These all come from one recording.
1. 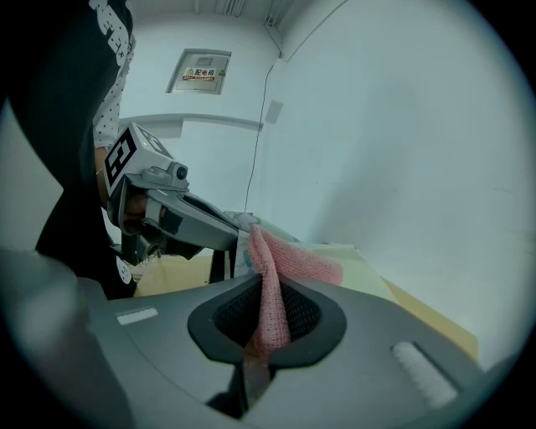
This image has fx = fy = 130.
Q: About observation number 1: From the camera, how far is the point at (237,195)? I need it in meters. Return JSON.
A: {"result_m": 1.089}
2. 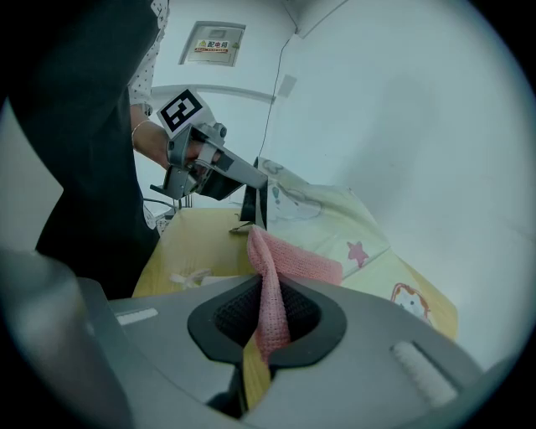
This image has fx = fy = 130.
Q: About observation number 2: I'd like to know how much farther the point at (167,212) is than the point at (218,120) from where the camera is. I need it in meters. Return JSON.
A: {"result_m": 0.140}
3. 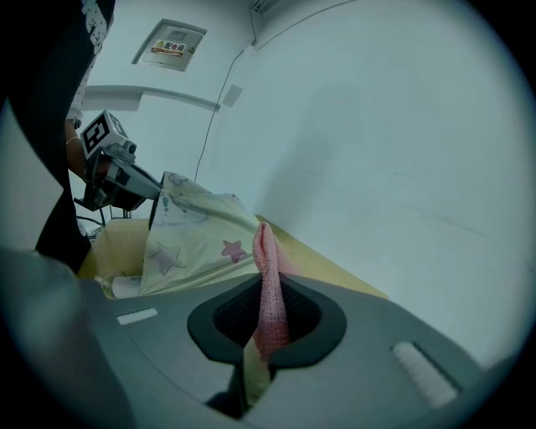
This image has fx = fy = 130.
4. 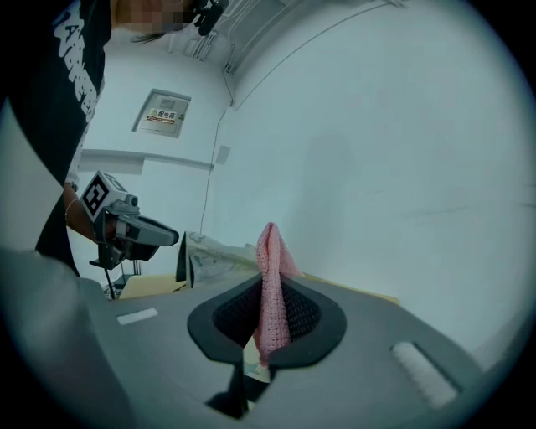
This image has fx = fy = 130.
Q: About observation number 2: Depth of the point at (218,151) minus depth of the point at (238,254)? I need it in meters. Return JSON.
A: {"result_m": -0.069}
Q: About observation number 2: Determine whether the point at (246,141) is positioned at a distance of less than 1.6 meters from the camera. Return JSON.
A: {"result": true}
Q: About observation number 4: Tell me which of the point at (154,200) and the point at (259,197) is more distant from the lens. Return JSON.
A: {"result": "point at (154,200)"}
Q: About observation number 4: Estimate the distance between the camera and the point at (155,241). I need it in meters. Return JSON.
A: {"result_m": 0.165}
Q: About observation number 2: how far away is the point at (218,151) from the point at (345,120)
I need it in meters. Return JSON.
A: {"result_m": 0.586}
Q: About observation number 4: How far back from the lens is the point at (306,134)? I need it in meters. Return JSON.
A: {"result_m": 0.495}
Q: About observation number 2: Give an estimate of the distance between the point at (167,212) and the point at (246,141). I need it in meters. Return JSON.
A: {"result_m": 0.985}
